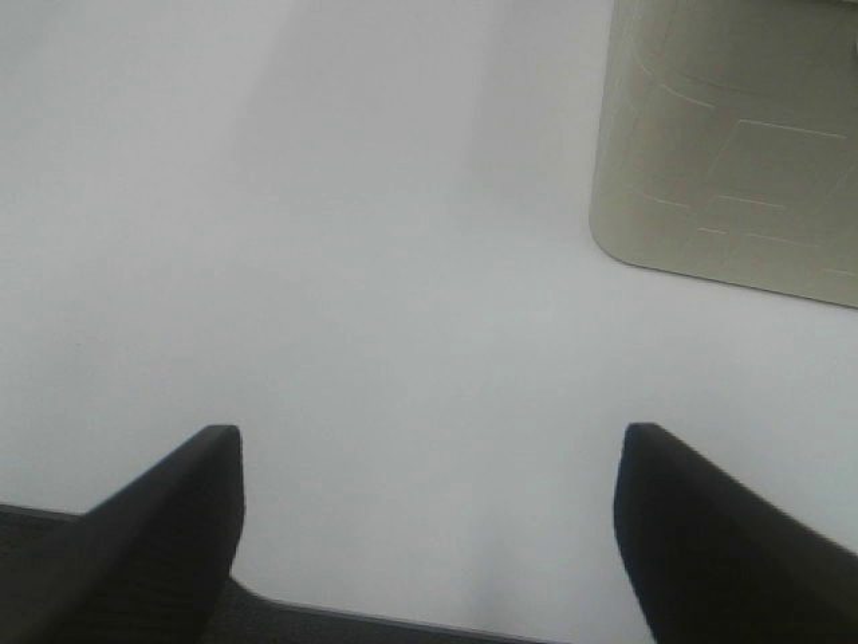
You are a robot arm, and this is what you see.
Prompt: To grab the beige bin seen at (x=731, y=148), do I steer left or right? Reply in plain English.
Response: Right, judging by the image.

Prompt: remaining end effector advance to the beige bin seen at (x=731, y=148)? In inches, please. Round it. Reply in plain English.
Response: The beige bin seen at (x=731, y=148) is 7 in ahead.

